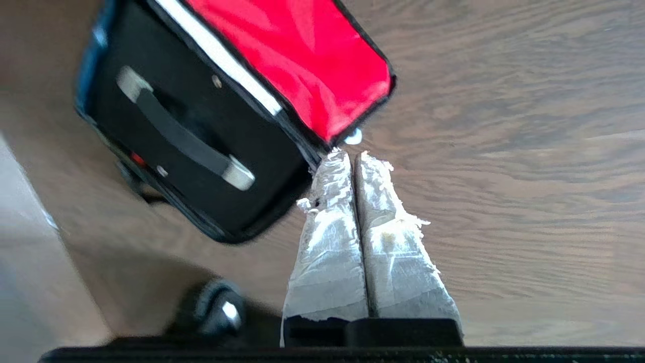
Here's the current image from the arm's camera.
> Let me know the depth of the spot at pixel 268,204.
A: 0.04 meters
B: 0.19 meters
C: 0.41 meters
D: 0.09 meters
C: 0.41 meters
> What's the 3D distance the spot at pixel 409,59 to the spot at pixel 533,46?
A: 0.55 meters
B: 0.29 meters
C: 0.08 meters
D: 0.15 meters
D: 0.15 meters
> Tell me the distance from the viewpoint to the spot at pixel 317,34.
A: 0.11 meters
B: 0.41 meters
C: 0.27 meters
D: 0.17 meters
B: 0.41 meters
> How far from the camera would you say the spot at pixel 533,46 is?
A: 0.86 meters
B: 0.41 meters
B: 0.41 meters
> What depth does the camera see the spot at pixel 249,195 at?
A: 1.89 meters
B: 0.41 meters
C: 4.04 meters
D: 0.88 meters
B: 0.41 meters
